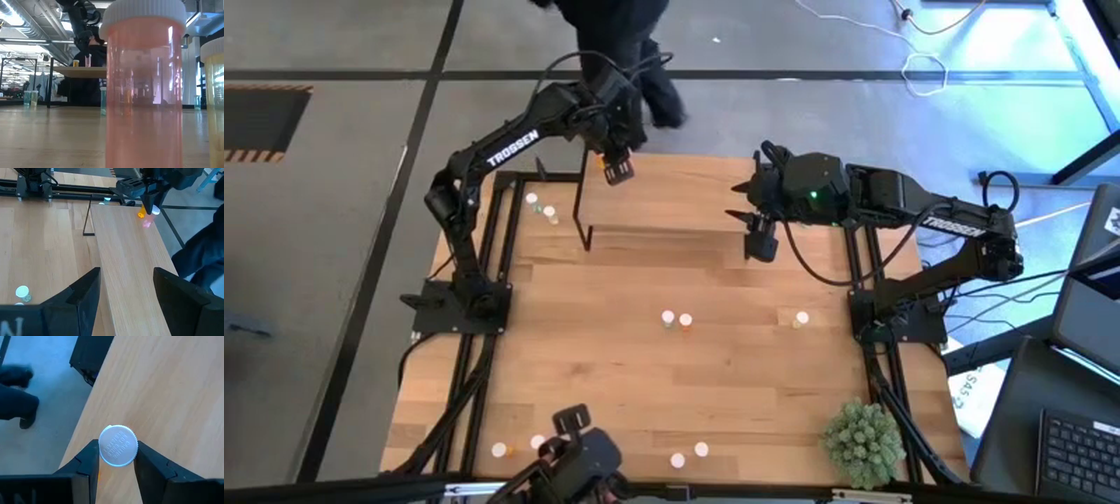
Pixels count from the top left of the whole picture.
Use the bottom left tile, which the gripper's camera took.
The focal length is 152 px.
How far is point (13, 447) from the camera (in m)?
1.28
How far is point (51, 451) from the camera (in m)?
1.20
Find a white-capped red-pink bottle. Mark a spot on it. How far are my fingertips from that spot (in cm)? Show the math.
Where the fingertips would meet: at (118, 447), depth ≈ 11.0 cm
White-capped red-pink bottle: at (117, 444), depth ≈ 10.0 cm
Forward = object depth - fingertip depth = 10.0 - 11.0 = -1.0 cm
Right of the fingertips ≈ -0.2 cm
Down from the fingertips ≈ -0.4 cm
Distance = √(forward² + right² + down²) = √((-1.0)² + (-0.2)² + (-0.4)²) = 1.1 cm
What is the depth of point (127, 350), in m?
0.18
